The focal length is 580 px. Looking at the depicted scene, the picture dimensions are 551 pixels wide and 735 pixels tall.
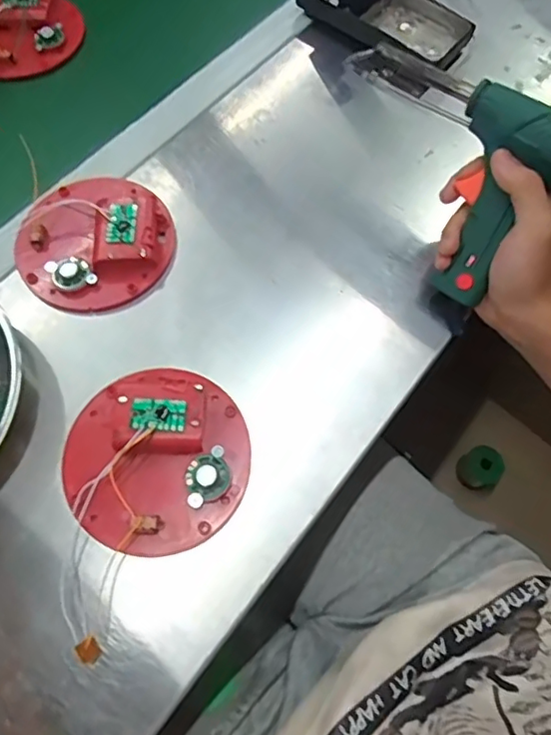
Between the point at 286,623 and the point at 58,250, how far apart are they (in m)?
0.388

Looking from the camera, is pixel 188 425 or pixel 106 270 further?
pixel 106 270

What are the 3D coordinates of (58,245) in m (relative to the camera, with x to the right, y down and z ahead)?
(-0.177, -0.100, 0.466)

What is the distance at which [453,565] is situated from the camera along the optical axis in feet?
1.593

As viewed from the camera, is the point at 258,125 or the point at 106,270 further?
the point at 258,125

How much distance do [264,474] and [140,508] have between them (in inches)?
3.27

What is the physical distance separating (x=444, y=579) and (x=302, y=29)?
54.8 centimetres

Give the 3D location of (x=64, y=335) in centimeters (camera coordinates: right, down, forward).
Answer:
(-15.9, -2.5, 43.6)

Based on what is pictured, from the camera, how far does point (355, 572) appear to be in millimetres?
488

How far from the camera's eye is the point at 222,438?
40.1 centimetres

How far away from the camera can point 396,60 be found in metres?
0.420

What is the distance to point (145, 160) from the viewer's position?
49.5cm

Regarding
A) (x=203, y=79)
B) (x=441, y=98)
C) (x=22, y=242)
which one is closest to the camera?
(x=441, y=98)

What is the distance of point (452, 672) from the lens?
0.428 metres

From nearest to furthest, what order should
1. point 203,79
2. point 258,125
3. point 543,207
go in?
point 543,207 → point 258,125 → point 203,79

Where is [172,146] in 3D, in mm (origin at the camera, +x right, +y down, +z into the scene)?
(-93, -200, 508)

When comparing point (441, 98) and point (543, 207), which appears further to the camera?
point (441, 98)

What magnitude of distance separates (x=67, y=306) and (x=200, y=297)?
10.1 cm

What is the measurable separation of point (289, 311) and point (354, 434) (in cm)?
10.6

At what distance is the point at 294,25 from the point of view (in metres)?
0.586

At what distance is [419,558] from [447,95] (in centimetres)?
36.2

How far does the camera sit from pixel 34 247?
0.453 metres

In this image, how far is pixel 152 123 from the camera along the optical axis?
543 millimetres
